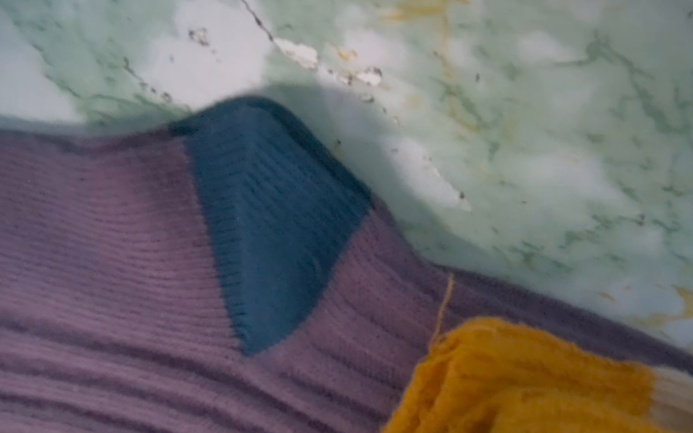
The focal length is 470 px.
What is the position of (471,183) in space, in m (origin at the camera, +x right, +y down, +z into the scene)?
(0.029, -0.007, 0.106)

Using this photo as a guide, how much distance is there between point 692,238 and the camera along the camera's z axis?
0.316 feet

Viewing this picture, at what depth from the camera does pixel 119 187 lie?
4.69 inches

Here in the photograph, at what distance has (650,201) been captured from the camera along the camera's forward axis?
0.321 ft

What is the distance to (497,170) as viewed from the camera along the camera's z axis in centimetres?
10.4

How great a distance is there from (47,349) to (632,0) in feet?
0.517

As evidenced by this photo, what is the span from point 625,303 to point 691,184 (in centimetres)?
2.8

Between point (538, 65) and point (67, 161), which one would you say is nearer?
point (538, 65)

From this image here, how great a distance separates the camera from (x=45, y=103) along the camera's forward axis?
0.415 ft

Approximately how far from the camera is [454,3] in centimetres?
10.5

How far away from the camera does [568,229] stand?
102 millimetres

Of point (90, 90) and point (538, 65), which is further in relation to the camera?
point (90, 90)

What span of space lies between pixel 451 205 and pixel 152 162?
0.071 metres

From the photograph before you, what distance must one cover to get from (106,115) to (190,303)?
0.048m

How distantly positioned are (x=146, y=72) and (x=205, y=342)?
2.46 inches

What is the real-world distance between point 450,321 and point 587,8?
0.068 m

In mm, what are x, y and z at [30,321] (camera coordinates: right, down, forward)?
(-80, 26, 125)

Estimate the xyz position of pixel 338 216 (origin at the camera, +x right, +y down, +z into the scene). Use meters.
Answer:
(-0.001, 0.000, 0.101)

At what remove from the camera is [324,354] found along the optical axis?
0.105 m

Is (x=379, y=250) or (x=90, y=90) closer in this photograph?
(x=379, y=250)

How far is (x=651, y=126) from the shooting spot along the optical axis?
9.7 centimetres
